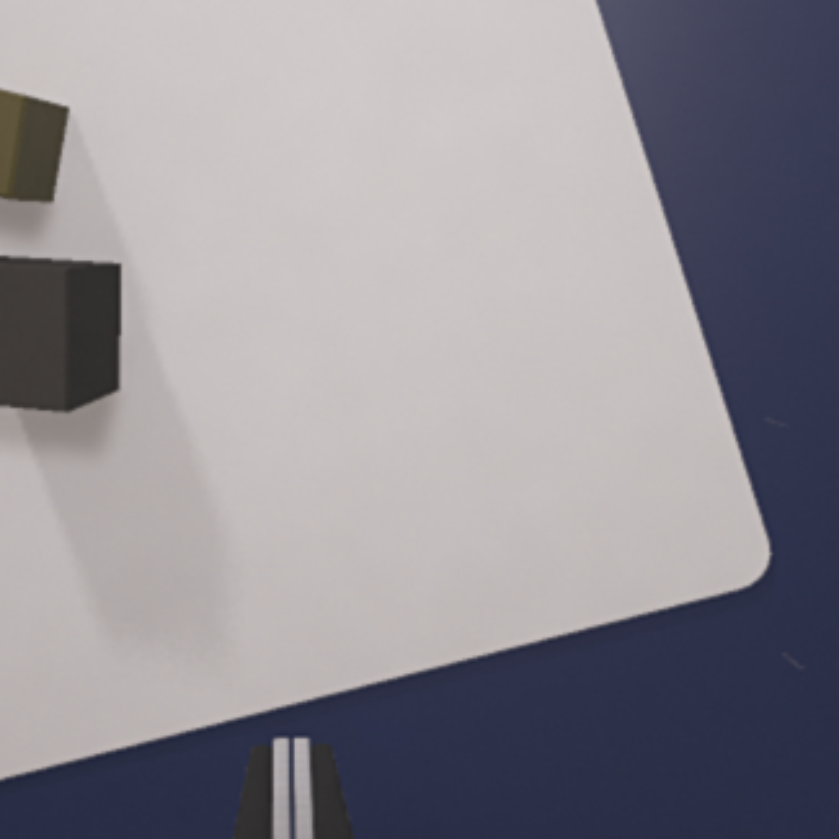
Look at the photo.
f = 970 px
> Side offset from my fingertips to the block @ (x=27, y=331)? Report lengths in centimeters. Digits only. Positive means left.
6.8
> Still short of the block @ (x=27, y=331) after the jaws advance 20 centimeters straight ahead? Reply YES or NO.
NO
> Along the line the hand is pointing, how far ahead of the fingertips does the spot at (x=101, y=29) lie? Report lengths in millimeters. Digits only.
186
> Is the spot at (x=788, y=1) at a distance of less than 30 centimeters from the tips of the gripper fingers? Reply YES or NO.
YES
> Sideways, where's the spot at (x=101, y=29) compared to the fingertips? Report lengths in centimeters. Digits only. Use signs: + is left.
5.2
